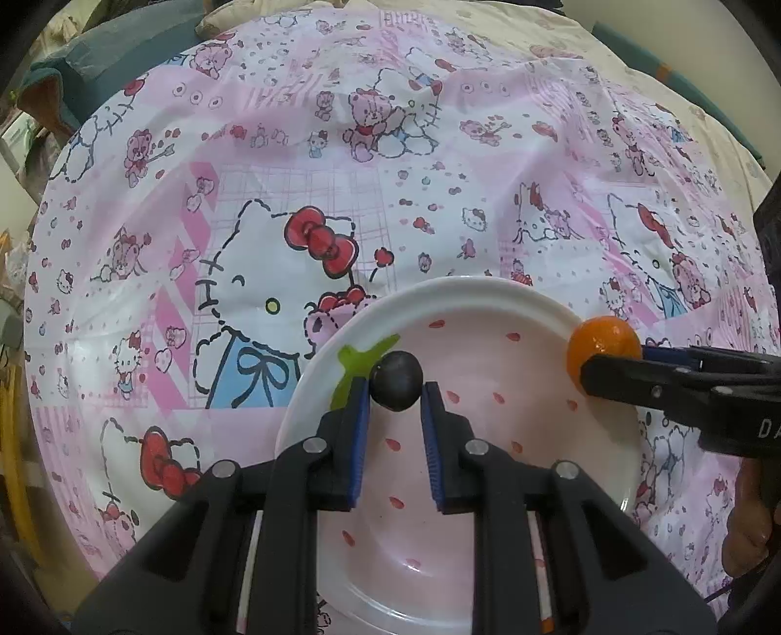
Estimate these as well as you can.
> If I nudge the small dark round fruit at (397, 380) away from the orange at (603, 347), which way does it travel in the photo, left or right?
left
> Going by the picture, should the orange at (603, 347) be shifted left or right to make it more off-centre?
right
